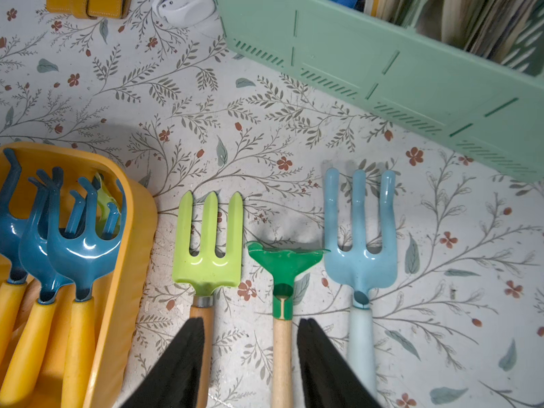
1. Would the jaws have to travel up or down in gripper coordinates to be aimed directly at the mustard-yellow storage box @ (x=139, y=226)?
Shift down.
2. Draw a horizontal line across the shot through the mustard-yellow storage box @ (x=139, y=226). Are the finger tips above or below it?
In the shot, the finger tips are below the mustard-yellow storage box @ (x=139, y=226).
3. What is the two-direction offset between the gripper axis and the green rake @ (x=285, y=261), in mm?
Move the gripper 29 mm right and 62 mm down.
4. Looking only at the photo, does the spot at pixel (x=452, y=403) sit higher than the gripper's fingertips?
No.
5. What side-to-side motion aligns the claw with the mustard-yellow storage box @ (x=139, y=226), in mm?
Estimate: 103 mm left.
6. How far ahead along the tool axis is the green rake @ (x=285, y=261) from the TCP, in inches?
Looks like 4.4 in.
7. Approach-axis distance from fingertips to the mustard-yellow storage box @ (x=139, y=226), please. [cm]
About 11.0 cm.
